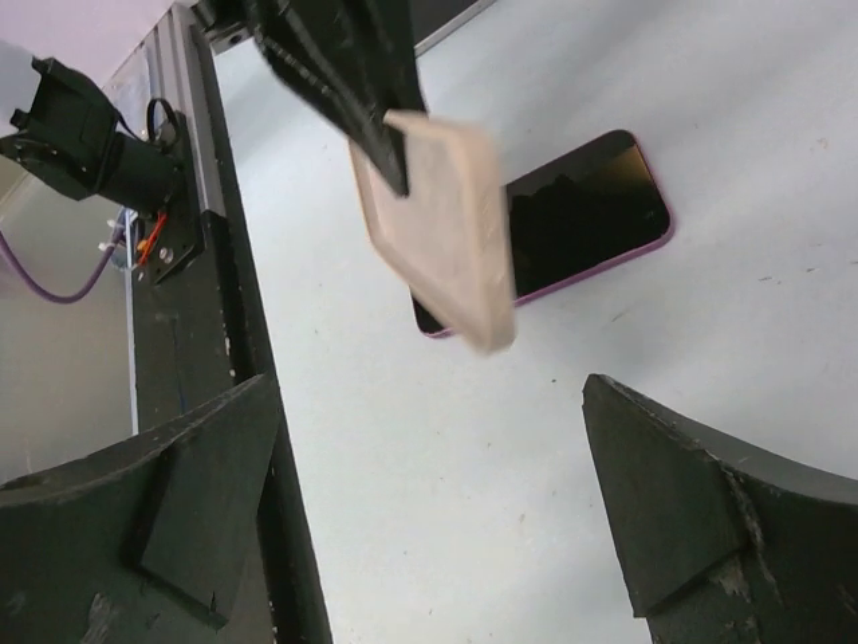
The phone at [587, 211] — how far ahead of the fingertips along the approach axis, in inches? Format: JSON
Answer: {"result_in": 5.4}
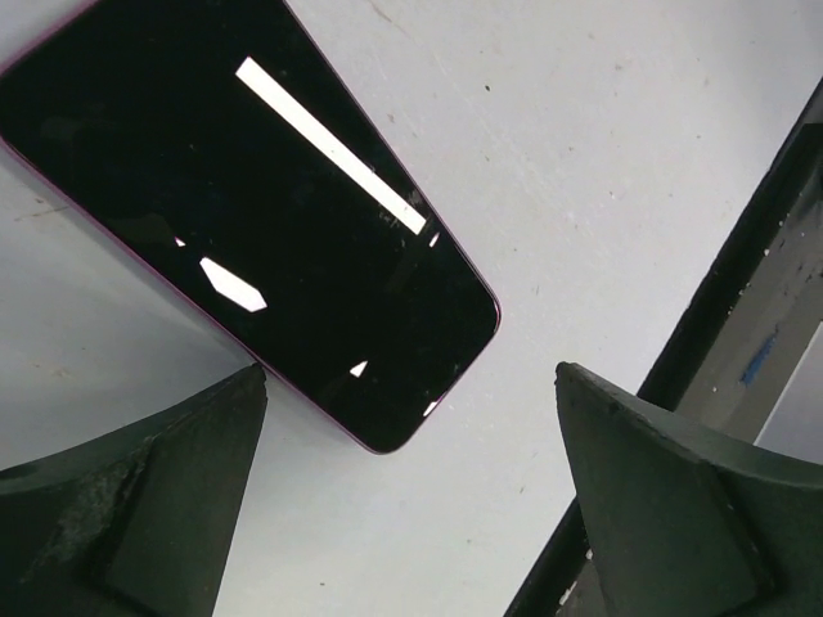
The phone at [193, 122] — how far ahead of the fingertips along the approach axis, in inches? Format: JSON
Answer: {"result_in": 1.2}
